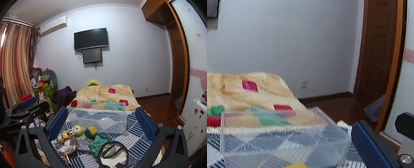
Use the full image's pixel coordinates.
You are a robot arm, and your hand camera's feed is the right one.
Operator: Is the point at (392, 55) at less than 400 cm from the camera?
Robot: yes
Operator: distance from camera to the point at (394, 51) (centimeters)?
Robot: 130.1 cm
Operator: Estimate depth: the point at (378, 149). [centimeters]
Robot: 9.0 cm
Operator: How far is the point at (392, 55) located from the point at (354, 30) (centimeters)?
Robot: 69.7 cm
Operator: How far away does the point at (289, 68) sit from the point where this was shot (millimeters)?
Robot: 1938 mm
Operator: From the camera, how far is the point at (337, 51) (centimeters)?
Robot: 228.3 cm
